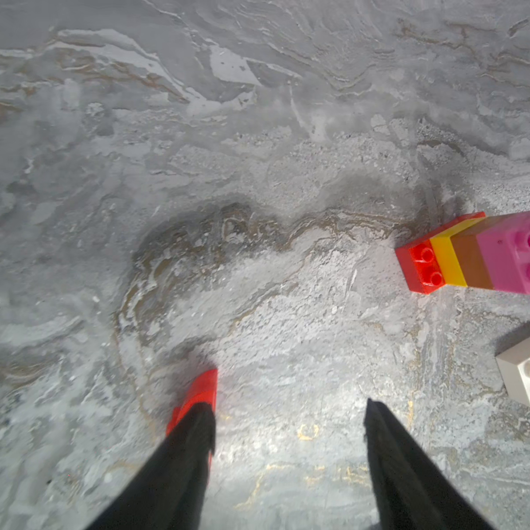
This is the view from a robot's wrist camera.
With the camera looking straight north, which compass direction, west or east, leads from the pink brick at 528,257 toward the yellow brick at 443,248?
West.
Reading the image from its left edge, does the pink brick at 528,257 come later than the yellow brick at 443,248?
Yes.
